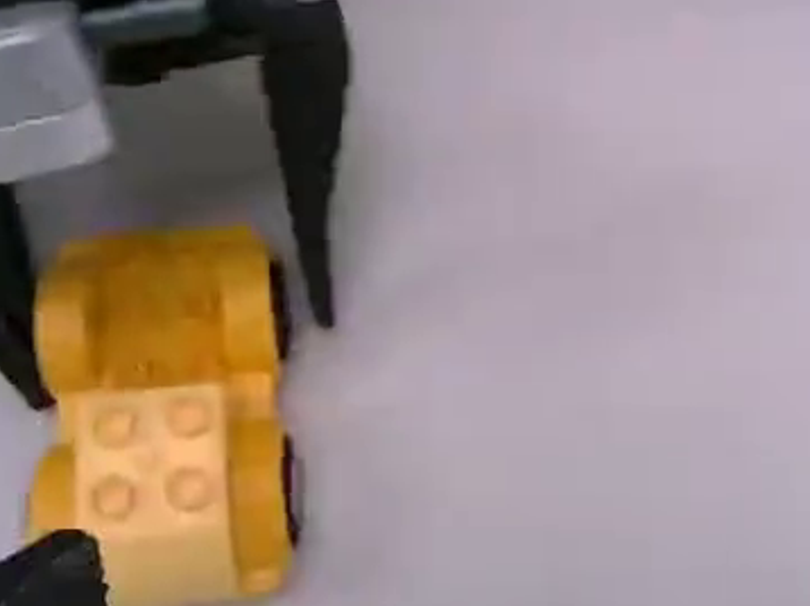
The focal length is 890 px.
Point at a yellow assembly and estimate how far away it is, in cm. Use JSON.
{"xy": [168, 464], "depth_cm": 19.3}
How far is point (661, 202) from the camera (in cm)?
28.0
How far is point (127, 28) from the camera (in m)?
0.17
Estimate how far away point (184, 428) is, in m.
0.20
